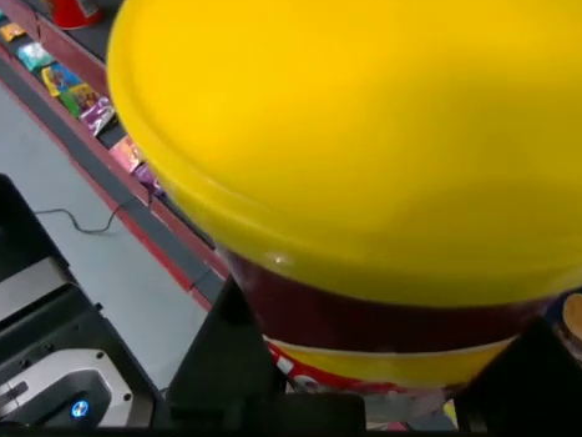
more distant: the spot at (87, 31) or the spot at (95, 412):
spot at (87, 31)
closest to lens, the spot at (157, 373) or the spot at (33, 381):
spot at (33, 381)
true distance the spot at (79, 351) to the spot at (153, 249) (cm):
92.1
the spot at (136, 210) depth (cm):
141.9
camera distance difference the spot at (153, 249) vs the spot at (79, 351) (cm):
89.6
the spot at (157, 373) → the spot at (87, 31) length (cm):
92.8
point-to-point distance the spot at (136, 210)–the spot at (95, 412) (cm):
106.2
